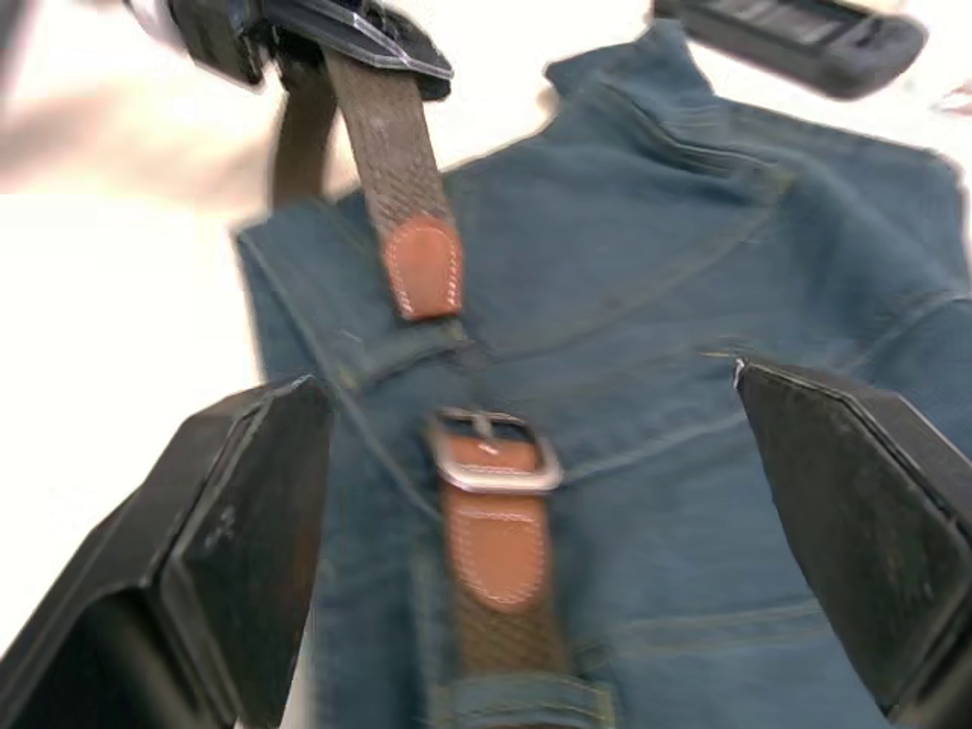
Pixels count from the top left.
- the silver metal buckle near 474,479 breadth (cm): 4
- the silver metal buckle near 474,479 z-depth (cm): 18
